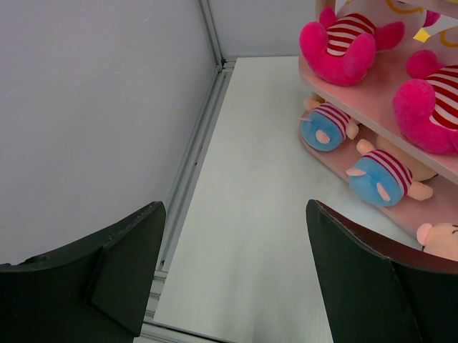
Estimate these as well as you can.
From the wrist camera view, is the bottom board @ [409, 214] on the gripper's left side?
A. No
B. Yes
A. No
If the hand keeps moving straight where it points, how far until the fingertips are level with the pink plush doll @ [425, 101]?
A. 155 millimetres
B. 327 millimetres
A. 155 millimetres
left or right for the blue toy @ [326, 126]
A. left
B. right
B. right
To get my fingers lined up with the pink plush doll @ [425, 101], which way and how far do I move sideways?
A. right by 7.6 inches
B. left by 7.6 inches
A. right by 7.6 inches
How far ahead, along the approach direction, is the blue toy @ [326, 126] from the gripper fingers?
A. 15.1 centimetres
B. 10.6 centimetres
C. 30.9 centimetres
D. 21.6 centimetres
C. 30.9 centimetres
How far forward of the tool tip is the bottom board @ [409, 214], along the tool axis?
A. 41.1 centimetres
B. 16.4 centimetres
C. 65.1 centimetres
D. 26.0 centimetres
B. 16.4 centimetres
